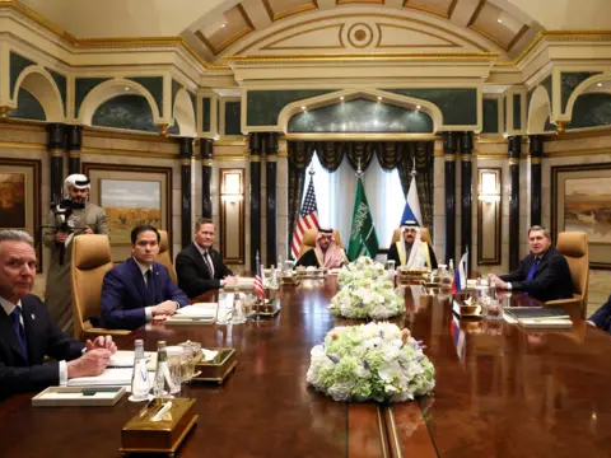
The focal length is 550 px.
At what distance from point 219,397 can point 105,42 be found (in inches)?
297

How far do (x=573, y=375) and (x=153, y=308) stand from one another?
2.11 m

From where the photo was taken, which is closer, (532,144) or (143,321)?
(143,321)

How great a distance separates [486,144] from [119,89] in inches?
238

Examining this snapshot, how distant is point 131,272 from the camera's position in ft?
11.4

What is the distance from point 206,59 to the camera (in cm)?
922

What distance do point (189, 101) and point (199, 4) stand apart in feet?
5.18

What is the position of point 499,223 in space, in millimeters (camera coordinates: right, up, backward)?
(3360, 99, -9332)

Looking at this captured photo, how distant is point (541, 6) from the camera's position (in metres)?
7.51

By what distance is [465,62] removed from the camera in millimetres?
8417

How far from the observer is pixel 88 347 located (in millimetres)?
2186

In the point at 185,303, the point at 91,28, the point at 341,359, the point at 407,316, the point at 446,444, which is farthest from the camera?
the point at 91,28

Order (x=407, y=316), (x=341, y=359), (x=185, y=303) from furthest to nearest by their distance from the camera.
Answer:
(x=185, y=303) > (x=407, y=316) > (x=341, y=359)

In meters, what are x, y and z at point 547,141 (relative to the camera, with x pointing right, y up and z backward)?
(3.99, 1.43, -8.85)

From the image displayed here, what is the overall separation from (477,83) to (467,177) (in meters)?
1.47

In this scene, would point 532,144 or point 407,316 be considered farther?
point 532,144

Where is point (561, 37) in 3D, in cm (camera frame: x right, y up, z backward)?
(355, 265, -743)

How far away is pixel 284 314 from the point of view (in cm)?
304

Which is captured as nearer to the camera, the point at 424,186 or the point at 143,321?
the point at 143,321

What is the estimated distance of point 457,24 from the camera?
896 centimetres

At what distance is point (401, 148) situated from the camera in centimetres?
928

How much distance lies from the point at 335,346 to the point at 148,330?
4.42ft

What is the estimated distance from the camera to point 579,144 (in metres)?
8.52
